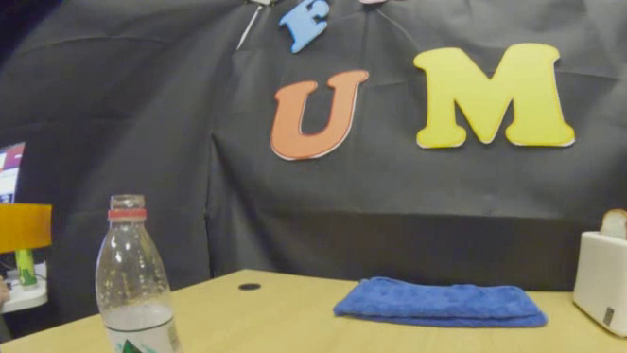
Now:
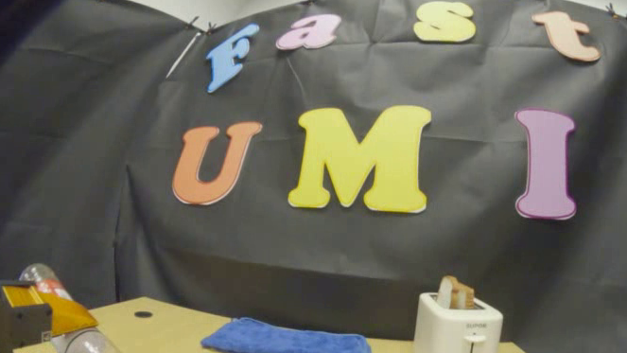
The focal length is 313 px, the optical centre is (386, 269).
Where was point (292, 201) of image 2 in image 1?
[422, 142]
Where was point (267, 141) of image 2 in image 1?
[378, 86]
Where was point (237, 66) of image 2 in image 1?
[321, 24]
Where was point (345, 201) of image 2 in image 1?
[485, 137]
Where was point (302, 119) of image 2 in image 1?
[417, 61]
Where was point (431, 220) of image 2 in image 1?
[581, 155]
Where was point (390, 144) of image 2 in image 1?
[523, 78]
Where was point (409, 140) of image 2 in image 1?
[542, 74]
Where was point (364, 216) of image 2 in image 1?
[508, 152]
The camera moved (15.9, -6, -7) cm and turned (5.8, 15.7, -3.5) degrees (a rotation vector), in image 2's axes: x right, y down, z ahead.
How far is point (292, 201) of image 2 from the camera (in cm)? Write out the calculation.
Same point in image 1: (422, 142)
Lens distortion: too large to triangulate
Depth ~ 77.4 cm
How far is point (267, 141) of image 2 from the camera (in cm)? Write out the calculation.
Same point in image 1: (378, 86)
Lens distortion: too large to triangulate
Depth ~ 77.5 cm
